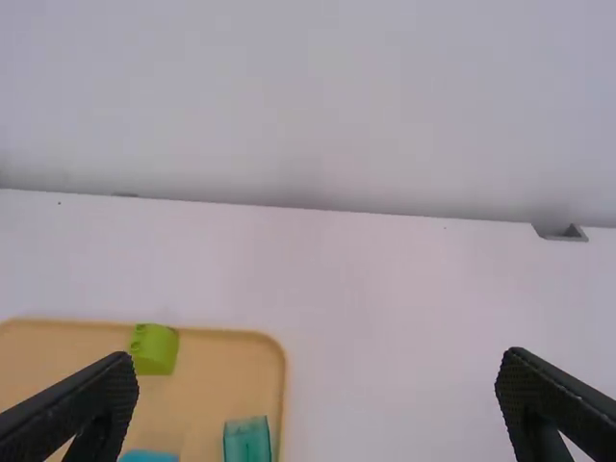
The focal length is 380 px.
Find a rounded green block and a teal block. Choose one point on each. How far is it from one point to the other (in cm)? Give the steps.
Rounded green block: pixel (153, 347), depth ≈ 30.9 cm
Teal block: pixel (248, 440), depth ≈ 27.6 cm
Difference across the image ≈ 10.3 cm
Depth difference = 30.9 - 27.6 = 3.3 cm
Straight-line distance = √(difference across the image² + depth difference²) = √(10.3² + 3.3²) = 10.8 cm
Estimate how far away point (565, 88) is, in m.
0.404
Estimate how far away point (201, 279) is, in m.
0.398
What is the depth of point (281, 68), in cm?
39.4
